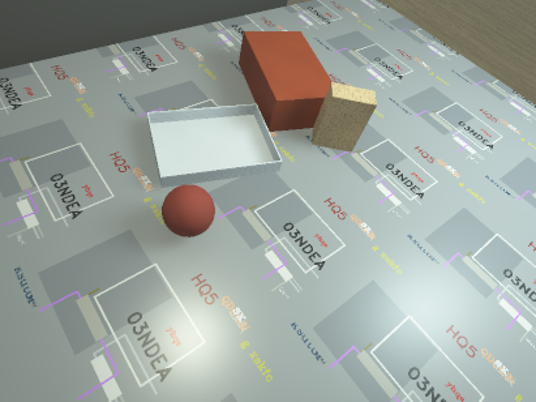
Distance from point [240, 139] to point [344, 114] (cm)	14.4
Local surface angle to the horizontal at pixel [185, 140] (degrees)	0
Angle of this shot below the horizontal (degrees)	53
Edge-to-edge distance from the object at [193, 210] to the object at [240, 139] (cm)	2.9
